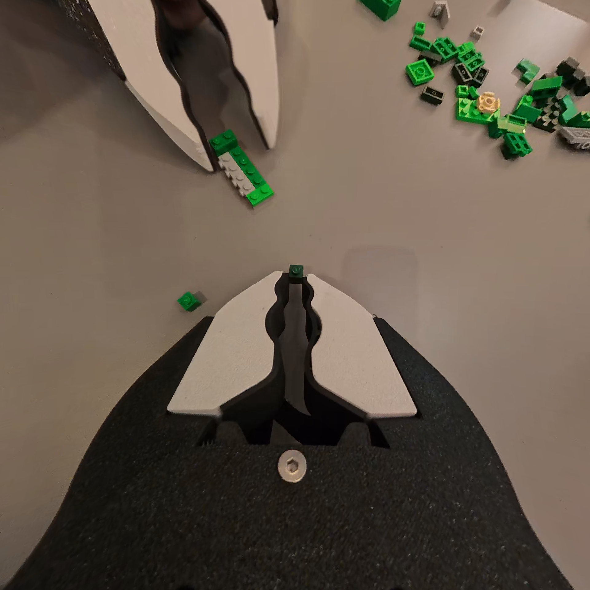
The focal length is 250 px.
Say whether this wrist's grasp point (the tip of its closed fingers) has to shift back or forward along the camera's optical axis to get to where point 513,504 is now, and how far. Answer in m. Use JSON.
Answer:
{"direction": "back", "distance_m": 0.095}

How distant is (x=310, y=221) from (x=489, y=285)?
0.127 m

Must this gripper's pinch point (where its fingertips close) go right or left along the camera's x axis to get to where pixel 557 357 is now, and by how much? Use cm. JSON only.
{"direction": "right", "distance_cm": 17.0}

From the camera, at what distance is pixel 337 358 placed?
0.078 m

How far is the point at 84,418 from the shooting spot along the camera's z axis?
0.445ft

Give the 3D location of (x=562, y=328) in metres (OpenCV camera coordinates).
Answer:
(0.177, 0.022, 0.164)

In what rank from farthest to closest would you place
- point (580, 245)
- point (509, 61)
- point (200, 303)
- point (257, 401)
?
point (509, 61) > point (580, 245) > point (200, 303) > point (257, 401)

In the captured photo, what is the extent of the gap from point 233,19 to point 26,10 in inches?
7.18

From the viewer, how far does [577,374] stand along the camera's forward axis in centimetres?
15.9

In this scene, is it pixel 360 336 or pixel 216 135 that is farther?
pixel 216 135

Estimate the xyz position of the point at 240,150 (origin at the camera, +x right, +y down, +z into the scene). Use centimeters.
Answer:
(-3.5, -9.4, 16.2)

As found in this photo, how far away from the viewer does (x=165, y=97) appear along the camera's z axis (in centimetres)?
13.2

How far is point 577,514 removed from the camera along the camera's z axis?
0.145m

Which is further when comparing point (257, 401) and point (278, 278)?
point (278, 278)

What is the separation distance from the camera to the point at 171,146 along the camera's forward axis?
0.167m

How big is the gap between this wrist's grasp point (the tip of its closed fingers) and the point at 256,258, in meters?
0.032

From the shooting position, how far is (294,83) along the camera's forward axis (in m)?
0.182

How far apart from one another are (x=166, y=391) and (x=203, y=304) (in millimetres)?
88

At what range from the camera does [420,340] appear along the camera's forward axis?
0.156 m

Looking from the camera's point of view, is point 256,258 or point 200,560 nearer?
point 200,560

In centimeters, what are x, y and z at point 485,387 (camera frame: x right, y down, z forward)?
(11.9, 5.7, 15.4)

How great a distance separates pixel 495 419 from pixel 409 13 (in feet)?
1.013

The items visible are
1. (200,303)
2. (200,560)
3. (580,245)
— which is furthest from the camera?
(580,245)

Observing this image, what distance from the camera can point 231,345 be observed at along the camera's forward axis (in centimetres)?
8.2

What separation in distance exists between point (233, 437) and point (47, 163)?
21.1 centimetres

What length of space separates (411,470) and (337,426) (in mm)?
24

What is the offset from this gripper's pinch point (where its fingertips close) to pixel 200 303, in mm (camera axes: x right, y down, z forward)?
(-56, 15, 4)
